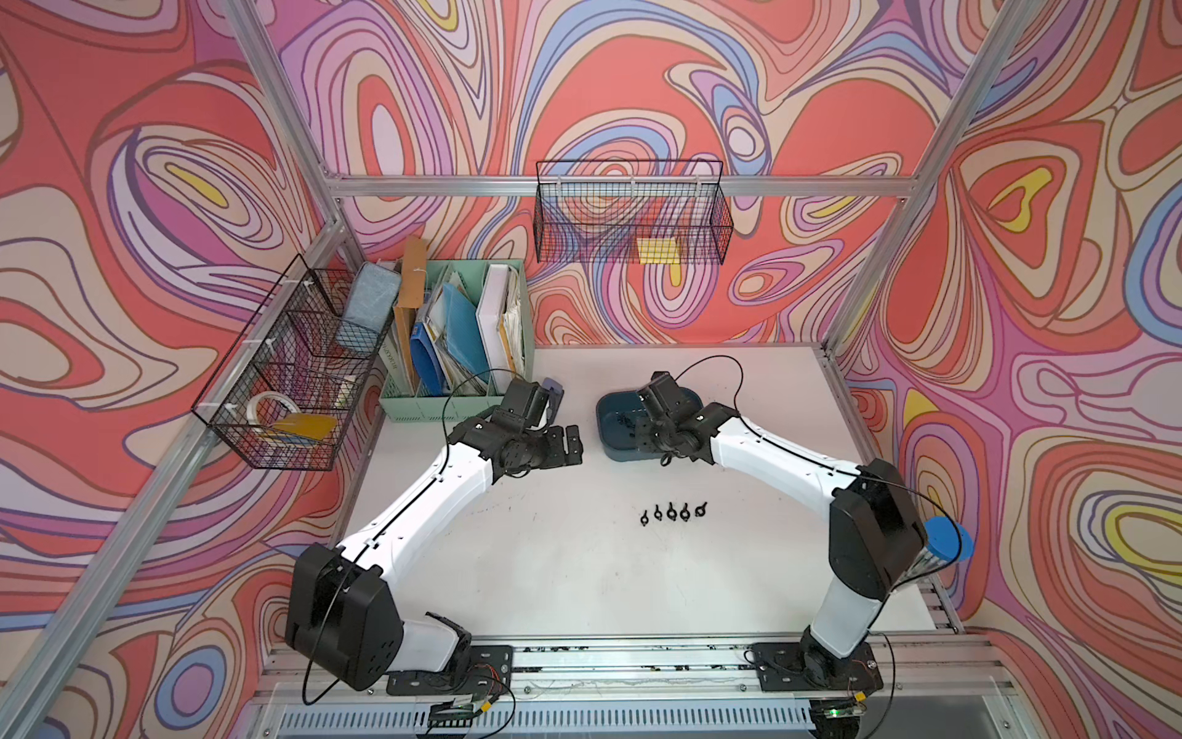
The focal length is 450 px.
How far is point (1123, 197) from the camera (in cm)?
56.8
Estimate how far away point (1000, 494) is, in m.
0.744
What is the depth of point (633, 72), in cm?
78.9
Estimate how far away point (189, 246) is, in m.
0.619
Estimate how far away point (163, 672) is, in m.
0.581
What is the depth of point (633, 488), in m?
0.971
